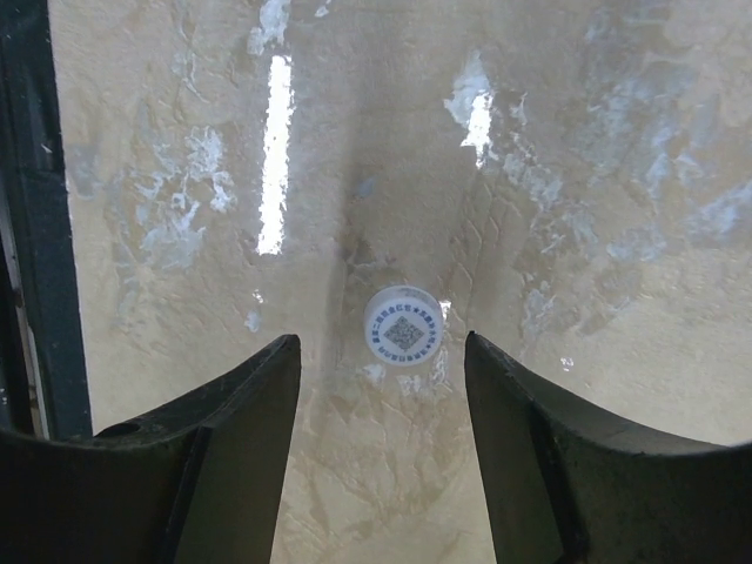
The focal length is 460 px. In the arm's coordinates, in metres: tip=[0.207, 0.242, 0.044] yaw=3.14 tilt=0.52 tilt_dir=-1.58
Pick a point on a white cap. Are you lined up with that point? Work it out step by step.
White cap: at (403, 323)
Going straight down, the gripper lands at: (381, 303)
Offset right in the picture ~ 0.008 m
Offset up in the picture ~ -0.007 m
Picture right, in the arm's axes = (cos(yaw), sin(yaw)) = (cos(3.14), sin(3.14)) = (-1.000, 0.002)
Picture up, in the arm's axes = (-sin(yaw), cos(yaw)) = (-0.002, -1.000)
Move = offset right * picture right + offset up * picture up = 0.008 * (-1.000, 0.002) + (-0.007) * (-0.002, -1.000) = (-0.008, 0.007) m
Target = tip + move = (0.207, 0.242) + (-0.008, 0.007) = (0.199, 0.249) m
Length of the move = sqrt((-0.008)**2 + 0.007**2) = 0.011 m
Lined up (within 0.02 m)? 0.011 < 0.02, so yes
